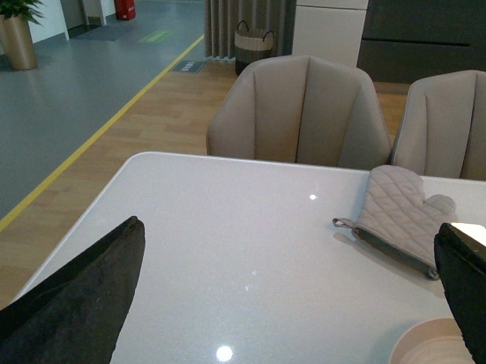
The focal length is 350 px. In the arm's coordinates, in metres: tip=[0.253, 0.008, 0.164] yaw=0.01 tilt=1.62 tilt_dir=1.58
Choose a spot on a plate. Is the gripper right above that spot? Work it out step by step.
Plate: pixel (435, 341)
Going straight down, the gripper lands: below the picture
Gap right in the picture ≈ 0.225 m
Gap up in the picture ≈ 0.196 m
Picture right, in the arm's axes = (cos(yaw), sin(yaw)) = (cos(0.01), sin(0.01)) = (1.000, 0.010)
Picture up, in the arm's axes = (-sin(yaw), cos(yaw)) = (-0.010, 1.000)
Move = gap right · picture right + gap up · picture up = 0.225 · (1.000, 0.010) + 0.196 · (-0.010, 1.000) = (0.223, 0.198) m
New position = tip + move = (0.253, 0.008) + (0.223, 0.198) = (0.476, 0.206) m
Length of the move = √(0.223² + 0.198²) = 0.298 m
Lined up (within 0.02 m)? 0.298 ≥ 0.02, so no
